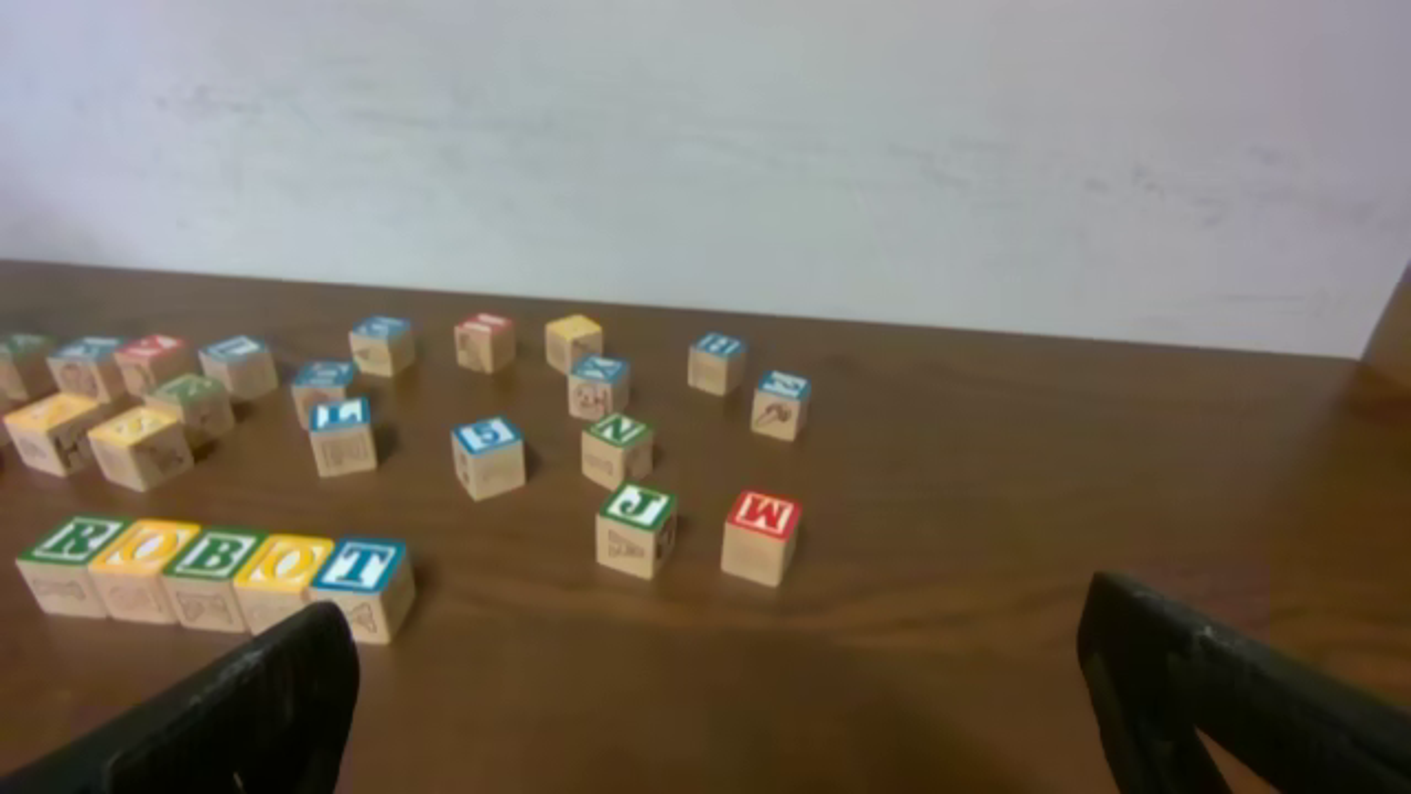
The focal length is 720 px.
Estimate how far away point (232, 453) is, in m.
0.407
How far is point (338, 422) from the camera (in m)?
0.387
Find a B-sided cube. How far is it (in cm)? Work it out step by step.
Position in the image: (633, 517)
Edges: (622, 572), (647, 490)
Span in the image = sqrt((647 - 622)^2 + (572 - 490)^2) = 86 px
True span: about 4.1 cm
Depth = focal length * true span / span in the image = 720 * 4.1 / 86 = 34.3 cm
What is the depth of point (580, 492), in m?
0.398
